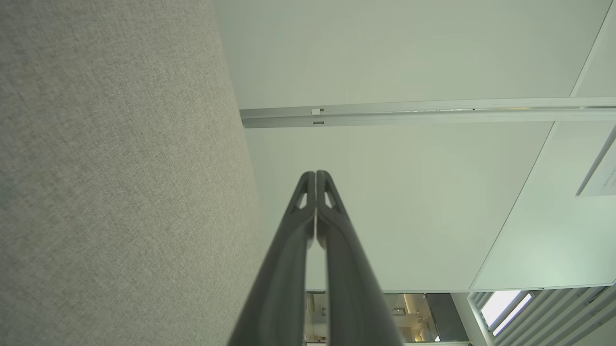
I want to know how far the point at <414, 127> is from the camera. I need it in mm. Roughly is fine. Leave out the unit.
723
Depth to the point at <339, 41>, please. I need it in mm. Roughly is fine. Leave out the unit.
607
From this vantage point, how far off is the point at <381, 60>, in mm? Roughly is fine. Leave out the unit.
627
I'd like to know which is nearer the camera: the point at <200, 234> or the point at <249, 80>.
point at <200, 234>
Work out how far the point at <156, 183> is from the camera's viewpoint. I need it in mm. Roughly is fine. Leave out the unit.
190
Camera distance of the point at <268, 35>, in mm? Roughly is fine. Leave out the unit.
607
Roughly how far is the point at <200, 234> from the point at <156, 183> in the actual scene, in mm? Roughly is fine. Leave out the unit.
87
